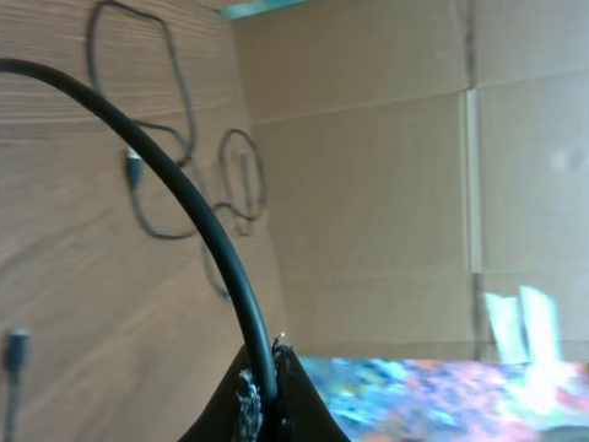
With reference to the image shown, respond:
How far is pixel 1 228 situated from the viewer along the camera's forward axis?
0.29 meters

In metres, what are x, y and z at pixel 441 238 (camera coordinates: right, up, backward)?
(0.310, -0.038, -0.867)

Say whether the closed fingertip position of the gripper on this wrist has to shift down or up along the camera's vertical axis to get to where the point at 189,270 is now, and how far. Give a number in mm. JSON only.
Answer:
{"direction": "down", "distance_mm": 37}

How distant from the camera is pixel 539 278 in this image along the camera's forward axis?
85.4 centimetres

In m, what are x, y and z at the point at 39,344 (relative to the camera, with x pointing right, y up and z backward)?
(-0.211, -0.102, -0.316)

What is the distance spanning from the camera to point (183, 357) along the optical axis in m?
0.53

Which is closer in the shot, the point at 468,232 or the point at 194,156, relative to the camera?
the point at 194,156

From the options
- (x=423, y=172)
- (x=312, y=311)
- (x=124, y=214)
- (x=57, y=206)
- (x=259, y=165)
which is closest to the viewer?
(x=57, y=206)

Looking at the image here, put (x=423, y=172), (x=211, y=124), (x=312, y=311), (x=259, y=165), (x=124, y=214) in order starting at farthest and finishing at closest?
(x=312, y=311), (x=259, y=165), (x=423, y=172), (x=211, y=124), (x=124, y=214)

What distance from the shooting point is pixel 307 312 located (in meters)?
0.99

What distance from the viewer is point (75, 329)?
13.94 inches

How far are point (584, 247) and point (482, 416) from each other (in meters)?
0.47

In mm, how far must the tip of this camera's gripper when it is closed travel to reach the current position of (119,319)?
371

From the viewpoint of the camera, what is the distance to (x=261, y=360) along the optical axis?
7.9 cm

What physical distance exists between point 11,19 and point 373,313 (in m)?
0.86

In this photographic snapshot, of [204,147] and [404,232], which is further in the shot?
[404,232]

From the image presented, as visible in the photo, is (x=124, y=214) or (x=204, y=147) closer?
(x=124, y=214)

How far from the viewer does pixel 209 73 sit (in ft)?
2.25

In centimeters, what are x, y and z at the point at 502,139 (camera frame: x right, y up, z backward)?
(39.7, 15.6, -78.4)

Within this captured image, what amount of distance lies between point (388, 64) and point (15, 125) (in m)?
0.66

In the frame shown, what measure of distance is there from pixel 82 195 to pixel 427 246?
2.323 feet

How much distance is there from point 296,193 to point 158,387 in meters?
0.53

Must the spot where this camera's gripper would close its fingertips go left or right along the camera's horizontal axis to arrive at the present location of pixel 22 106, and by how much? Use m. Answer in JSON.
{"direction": "left", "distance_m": 0.222}

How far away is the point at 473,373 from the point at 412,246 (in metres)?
0.35

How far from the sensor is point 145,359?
1.476 feet

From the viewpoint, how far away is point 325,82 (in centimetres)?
81.5

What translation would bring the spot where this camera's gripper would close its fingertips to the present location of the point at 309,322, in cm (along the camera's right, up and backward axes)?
(4.3, -21.8, -90.4)
